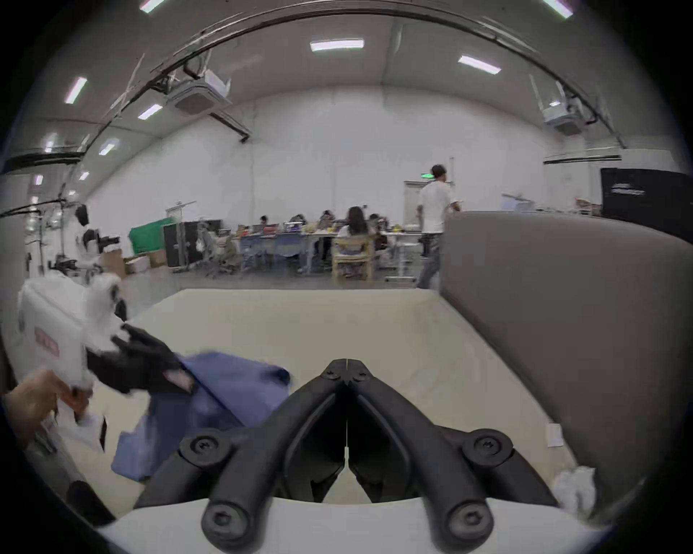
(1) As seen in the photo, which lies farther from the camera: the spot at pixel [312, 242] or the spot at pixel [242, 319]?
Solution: spot at pixel [312, 242]
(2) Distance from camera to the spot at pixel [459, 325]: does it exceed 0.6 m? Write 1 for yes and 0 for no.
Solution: 1
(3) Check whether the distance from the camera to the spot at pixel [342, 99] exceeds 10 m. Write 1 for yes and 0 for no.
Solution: 0
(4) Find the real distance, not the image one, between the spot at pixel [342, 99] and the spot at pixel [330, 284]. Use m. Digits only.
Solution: 5.97
